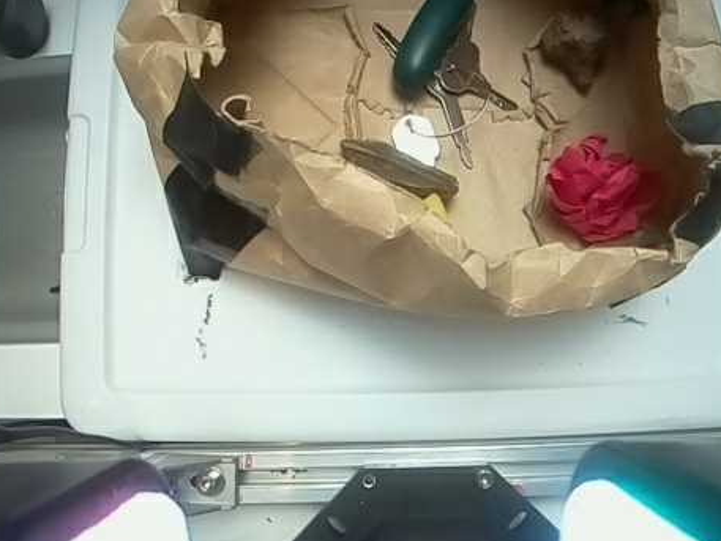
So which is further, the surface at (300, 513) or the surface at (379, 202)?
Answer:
Of the surface at (300, 513) and the surface at (379, 202), the more remote from the camera is the surface at (300, 513).
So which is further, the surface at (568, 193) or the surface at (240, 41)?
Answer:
Of the surface at (568, 193) and the surface at (240, 41), the more remote from the camera is the surface at (240, 41).
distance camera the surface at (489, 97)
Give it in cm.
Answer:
From the viewpoint of this photo, the surface at (489, 97) is 30.7 centimeters away.
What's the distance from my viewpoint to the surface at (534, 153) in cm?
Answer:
Looking through the camera, the surface at (534, 153) is about 30.2 centimeters away.
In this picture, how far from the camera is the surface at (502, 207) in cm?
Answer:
The distance between the lens and the surface at (502, 207) is 29.7 centimeters.
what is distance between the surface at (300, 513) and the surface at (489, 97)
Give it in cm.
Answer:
The direct distance between the surface at (300, 513) and the surface at (489, 97) works out to 26.4 centimeters.
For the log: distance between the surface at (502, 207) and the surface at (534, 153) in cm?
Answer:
The surface at (534, 153) lies at a distance from the surface at (502, 207) of about 3.7 centimeters.
